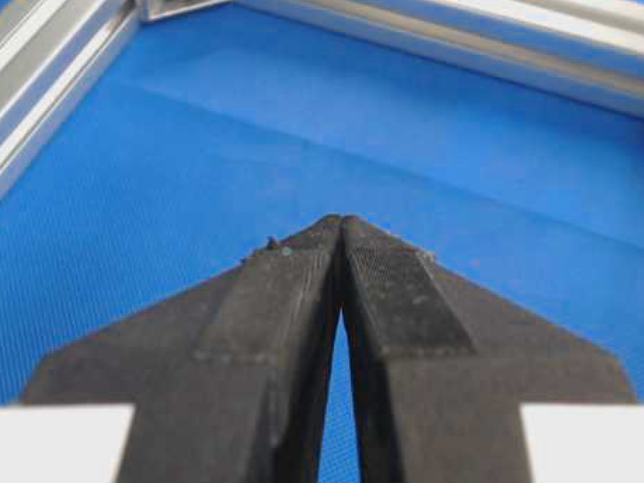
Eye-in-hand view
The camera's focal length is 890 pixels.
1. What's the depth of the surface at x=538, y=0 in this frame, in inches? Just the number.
12.6
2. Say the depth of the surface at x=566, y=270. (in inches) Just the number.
11.1
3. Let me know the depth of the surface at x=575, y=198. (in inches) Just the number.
11.8
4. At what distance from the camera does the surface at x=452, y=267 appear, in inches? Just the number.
11.1
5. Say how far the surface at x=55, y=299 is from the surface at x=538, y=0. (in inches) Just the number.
7.8
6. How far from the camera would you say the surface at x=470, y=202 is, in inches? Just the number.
11.7
